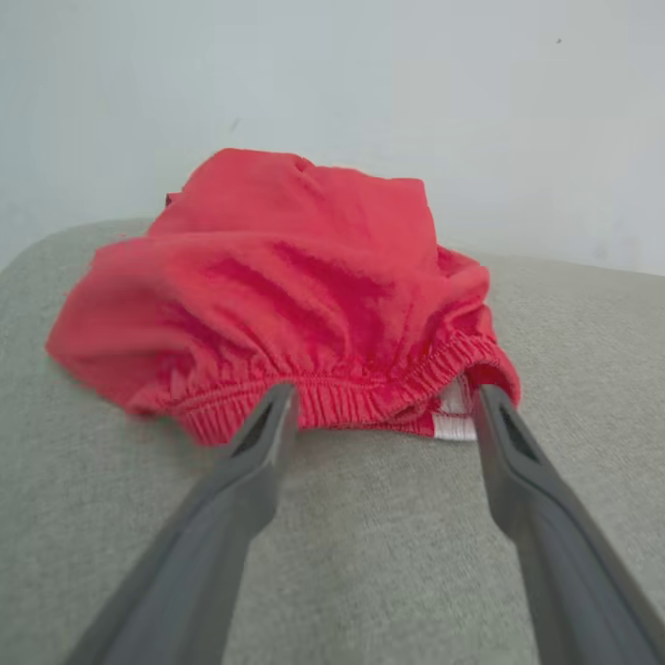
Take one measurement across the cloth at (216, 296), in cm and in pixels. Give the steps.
Physical size: about 15.6 cm
Edge pixels: (66, 300), (486, 291)
Size in the image = sqrt((486 - 66)^2 + (300 - 291)^2) = 420 px
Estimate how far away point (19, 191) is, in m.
0.439
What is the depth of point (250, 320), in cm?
14.2
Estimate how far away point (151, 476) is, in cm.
15.0
